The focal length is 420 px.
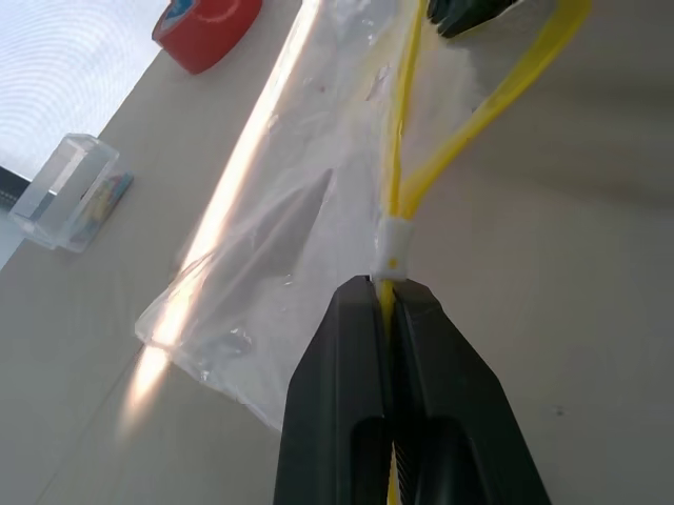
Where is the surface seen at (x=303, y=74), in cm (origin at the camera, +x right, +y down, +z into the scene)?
(-2.2, -12.6, 28.7)

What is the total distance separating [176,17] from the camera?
40.0cm

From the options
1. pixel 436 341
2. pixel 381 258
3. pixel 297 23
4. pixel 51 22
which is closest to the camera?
pixel 436 341

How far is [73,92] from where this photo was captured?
0.728 metres

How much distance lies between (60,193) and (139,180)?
3.97 inches

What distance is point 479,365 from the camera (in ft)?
0.217

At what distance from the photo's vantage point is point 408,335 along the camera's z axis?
0.072 metres

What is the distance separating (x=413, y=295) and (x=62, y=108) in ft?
2.812

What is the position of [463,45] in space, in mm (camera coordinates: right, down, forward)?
(57, -95, 186)

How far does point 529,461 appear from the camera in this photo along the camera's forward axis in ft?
0.185

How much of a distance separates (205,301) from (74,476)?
0.130 metres

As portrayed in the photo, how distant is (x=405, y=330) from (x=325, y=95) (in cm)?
20.9

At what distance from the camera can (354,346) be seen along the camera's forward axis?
6.9cm

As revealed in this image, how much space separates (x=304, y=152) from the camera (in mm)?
234

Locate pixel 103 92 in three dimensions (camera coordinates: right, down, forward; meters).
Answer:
(-0.419, -0.302, 0.753)

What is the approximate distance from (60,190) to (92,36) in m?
0.450

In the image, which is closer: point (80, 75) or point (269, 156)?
point (269, 156)

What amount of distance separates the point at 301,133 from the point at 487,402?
214mm

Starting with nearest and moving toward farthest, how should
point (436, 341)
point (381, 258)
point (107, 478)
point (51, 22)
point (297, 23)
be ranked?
point (436, 341) → point (381, 258) → point (107, 478) → point (297, 23) → point (51, 22)

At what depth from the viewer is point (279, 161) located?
24.9 cm

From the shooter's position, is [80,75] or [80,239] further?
[80,75]

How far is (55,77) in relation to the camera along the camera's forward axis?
27.82 inches

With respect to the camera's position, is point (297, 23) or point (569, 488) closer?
point (569, 488)
